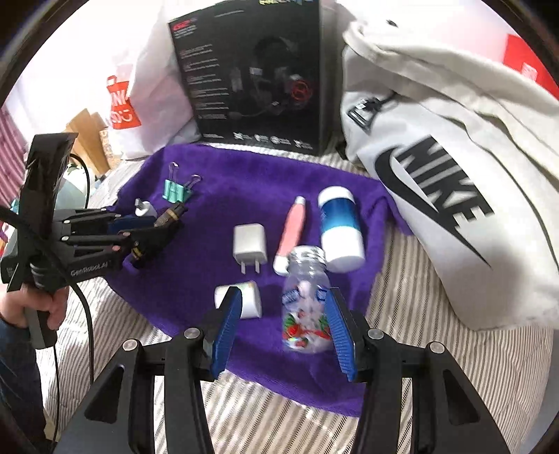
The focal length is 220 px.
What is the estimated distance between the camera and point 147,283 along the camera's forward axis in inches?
7.72

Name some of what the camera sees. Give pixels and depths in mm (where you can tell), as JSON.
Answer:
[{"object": "clear bottle", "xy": [306, 307]}, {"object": "white charger", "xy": [249, 244], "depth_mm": 184}]

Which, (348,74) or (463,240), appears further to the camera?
(348,74)

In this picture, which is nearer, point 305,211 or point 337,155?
point 305,211

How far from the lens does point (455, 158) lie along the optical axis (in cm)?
11.6

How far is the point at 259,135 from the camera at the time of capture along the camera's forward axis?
0.950 feet

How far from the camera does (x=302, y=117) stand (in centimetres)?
24.3

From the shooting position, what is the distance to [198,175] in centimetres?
27.6

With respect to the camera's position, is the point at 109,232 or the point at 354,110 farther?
the point at 354,110

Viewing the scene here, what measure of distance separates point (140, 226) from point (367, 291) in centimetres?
22.4

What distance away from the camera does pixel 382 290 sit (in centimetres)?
18.1

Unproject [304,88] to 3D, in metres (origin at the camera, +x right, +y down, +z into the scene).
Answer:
(0.023, -0.174, 0.208)

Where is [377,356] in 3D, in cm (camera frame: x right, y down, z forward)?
(3.3, 4.2, 6.3)

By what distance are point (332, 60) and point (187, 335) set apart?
11.06 inches

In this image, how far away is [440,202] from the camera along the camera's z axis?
0.136 meters

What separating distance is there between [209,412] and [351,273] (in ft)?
0.589

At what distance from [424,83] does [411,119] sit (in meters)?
0.039

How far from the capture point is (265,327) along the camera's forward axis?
0.552 ft
